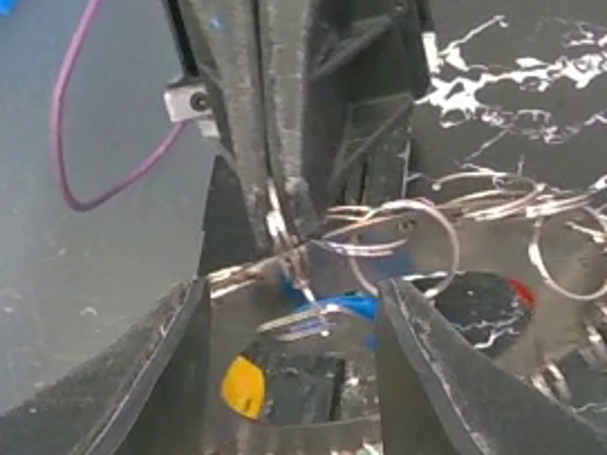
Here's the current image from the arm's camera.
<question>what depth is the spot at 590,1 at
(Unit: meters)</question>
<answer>0.616</answer>
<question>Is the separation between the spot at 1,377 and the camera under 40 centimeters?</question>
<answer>No</answer>
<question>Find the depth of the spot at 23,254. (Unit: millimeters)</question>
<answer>736</answer>
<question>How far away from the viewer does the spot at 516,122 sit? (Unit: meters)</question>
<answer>0.603</answer>
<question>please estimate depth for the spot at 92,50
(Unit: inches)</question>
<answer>31.5</answer>
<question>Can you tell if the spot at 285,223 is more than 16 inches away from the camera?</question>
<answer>No</answer>
